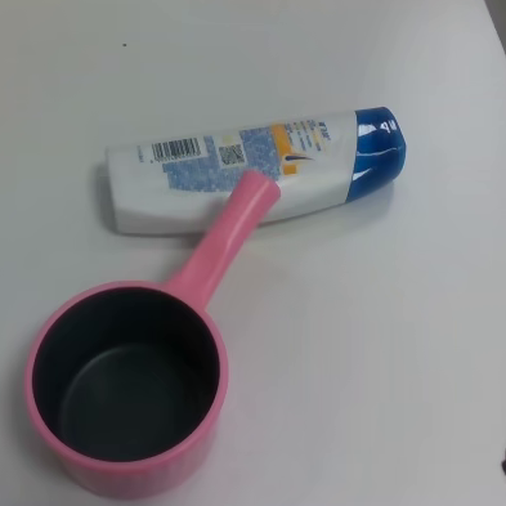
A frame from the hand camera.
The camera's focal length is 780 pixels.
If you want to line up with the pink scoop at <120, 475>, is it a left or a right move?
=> left
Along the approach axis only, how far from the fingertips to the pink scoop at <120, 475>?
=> 15.3cm
